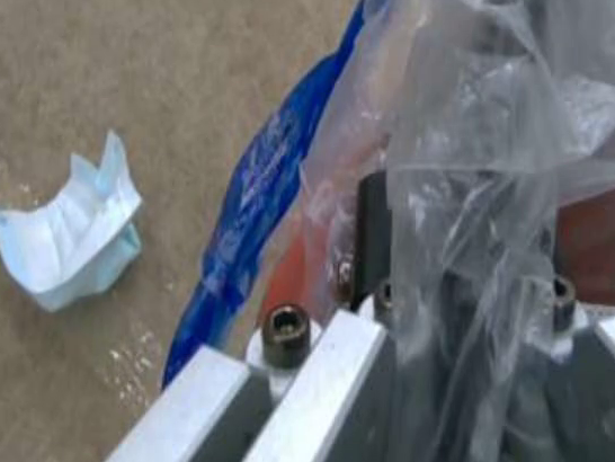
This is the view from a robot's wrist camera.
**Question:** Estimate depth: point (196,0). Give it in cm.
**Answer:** Depth: 63.2 cm.

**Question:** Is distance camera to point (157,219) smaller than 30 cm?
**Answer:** No

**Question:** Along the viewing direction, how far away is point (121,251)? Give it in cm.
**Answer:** Depth: 45.0 cm.

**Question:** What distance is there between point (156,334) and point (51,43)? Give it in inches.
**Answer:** Roughly 9.6 in in a straight line.

